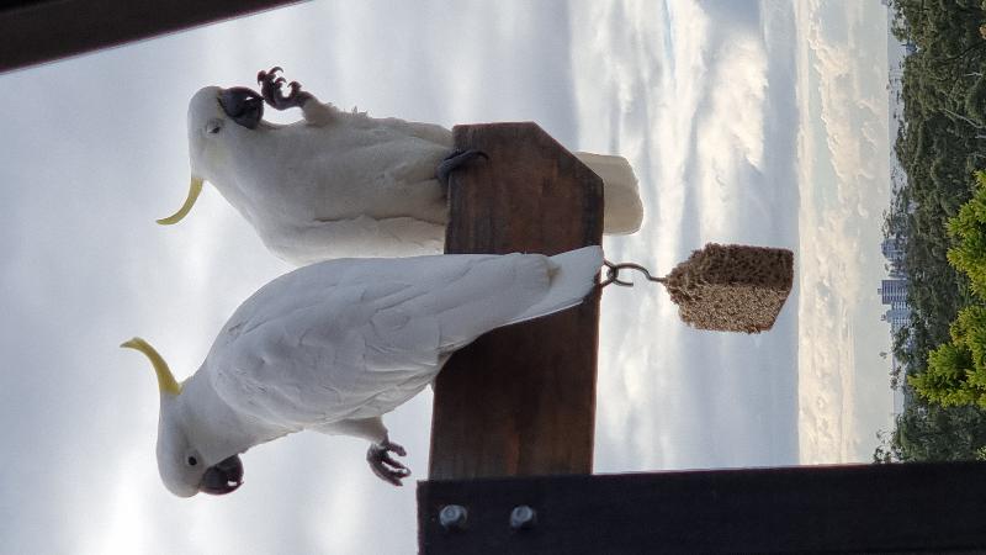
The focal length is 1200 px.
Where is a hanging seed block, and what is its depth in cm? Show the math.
Position in the image: (732, 286)
Edges: (671, 294), (793, 278)
Size in pixels = √((793 - 671)² + (294 - 278)²) = 123 px
Actual size ≈ 12.0 cm
Depth = focal length · actual size / size in pixels = 1200 · 12.0 / 123 = 117.1 cm
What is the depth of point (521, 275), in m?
1.007
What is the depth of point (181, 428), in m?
1.209
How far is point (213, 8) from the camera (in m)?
0.854
